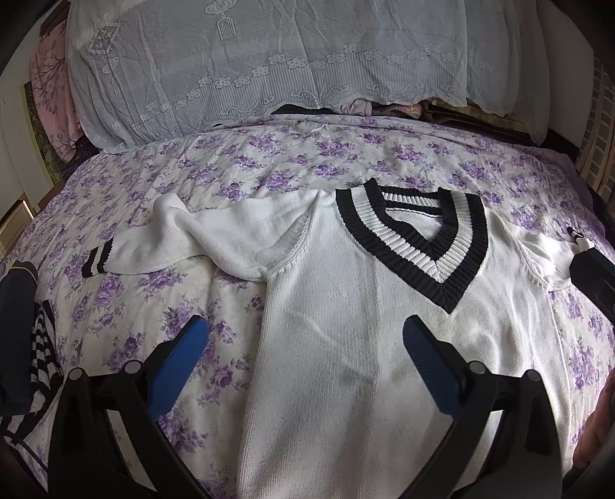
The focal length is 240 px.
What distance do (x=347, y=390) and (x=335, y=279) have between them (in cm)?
10.8

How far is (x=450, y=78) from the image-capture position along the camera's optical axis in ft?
1.423

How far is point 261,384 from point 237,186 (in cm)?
30.6

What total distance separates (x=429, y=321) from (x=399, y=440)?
10.7 centimetres

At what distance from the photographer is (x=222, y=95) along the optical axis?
1.922 ft

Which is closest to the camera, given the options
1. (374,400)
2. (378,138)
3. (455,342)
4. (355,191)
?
(374,400)

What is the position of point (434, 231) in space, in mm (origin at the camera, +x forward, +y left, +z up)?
(265, -164, 26)

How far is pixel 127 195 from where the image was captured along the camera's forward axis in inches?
15.82

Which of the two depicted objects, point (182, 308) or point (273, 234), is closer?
point (182, 308)

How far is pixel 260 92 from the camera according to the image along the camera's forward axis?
591mm

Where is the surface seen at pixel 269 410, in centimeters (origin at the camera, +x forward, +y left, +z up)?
(14.5, 2.6, -11.8)

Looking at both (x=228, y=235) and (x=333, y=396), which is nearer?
(x=333, y=396)

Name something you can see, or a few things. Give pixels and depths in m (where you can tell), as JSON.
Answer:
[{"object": "white knit sweater", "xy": [346, 326], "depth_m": 0.193}, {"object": "black-and-white striped V-neck collar", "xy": [418, 238], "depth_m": 0.255}, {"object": "dark striped garment", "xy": [42, 352]}, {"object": "pink cloth", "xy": [50, 88]}]

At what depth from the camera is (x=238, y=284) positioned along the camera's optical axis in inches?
9.47

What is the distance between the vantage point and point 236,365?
7.03 inches

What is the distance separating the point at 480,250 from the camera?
0.752 feet

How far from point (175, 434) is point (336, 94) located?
782 millimetres

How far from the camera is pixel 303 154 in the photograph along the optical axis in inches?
18.32
